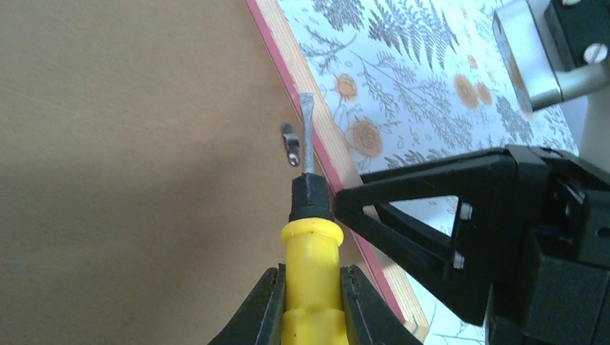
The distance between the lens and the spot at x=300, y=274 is 3.2 in.
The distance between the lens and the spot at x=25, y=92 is 4.3 in.
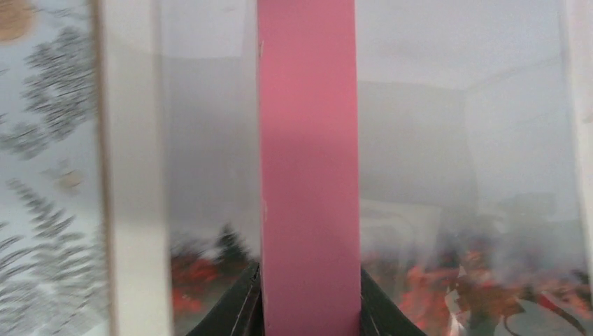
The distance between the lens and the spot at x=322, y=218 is 2.9 in.
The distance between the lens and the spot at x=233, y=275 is 6.3 in.
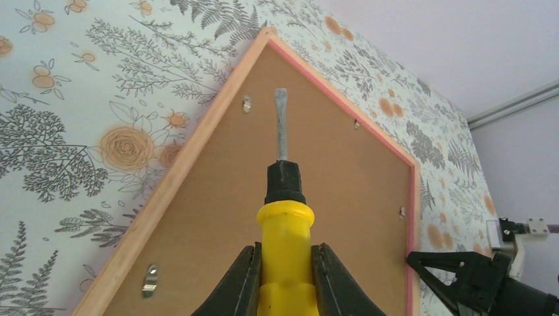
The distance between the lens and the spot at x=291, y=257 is 3.2 in.
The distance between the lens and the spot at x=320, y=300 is 2.2 in.
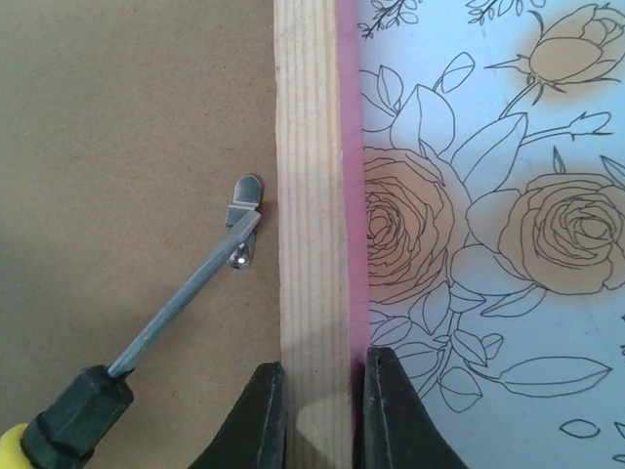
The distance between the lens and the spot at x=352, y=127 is 3.8 in.
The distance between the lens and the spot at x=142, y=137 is 4.6 in.
